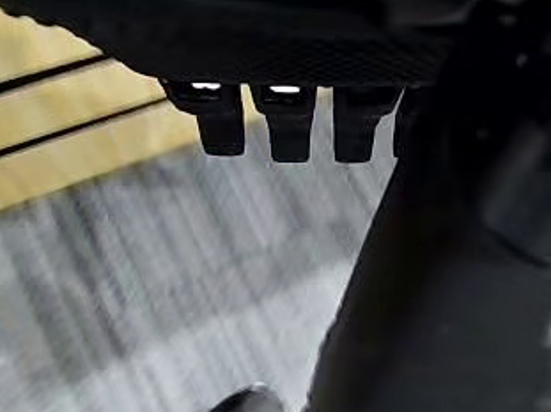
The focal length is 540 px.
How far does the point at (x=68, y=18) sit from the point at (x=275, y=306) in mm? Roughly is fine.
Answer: 611mm
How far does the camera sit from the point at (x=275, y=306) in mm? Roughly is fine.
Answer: 663mm
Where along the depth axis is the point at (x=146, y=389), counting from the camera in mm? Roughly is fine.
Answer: 631mm
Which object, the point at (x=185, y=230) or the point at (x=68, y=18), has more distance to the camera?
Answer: The point at (x=185, y=230)
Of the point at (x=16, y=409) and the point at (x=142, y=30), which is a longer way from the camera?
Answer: The point at (x=16, y=409)
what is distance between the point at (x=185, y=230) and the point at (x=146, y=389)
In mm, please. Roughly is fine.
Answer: 190mm
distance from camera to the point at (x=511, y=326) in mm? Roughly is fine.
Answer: 57mm
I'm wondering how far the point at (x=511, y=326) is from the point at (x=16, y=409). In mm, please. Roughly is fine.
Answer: 676mm
